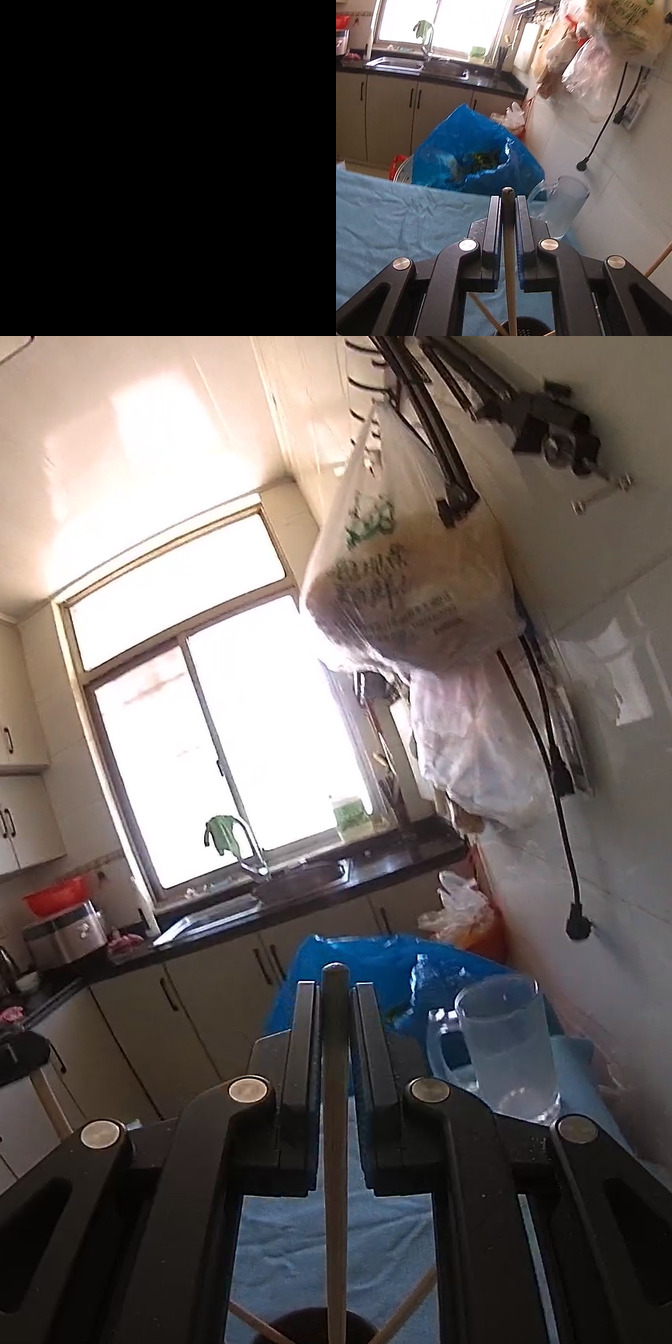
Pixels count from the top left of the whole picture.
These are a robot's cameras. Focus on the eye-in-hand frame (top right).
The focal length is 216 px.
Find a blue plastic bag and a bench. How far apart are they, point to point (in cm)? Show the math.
Blue plastic bag: pixel (472, 157), depth ≈ 81.6 cm
Bench: pixel (353, 234), depth ≈ 32.1 cm
Offset across the image ≈ 21.8 cm
Depth offset = 81.6 - 32.1 = 49.5 cm
Distance = √(offset across the image² + depth offset²) = √(21.8² + 49.5²) = 54.1 cm
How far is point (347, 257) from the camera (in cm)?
27.3
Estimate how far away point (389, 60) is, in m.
1.38
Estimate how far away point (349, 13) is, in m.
1.23
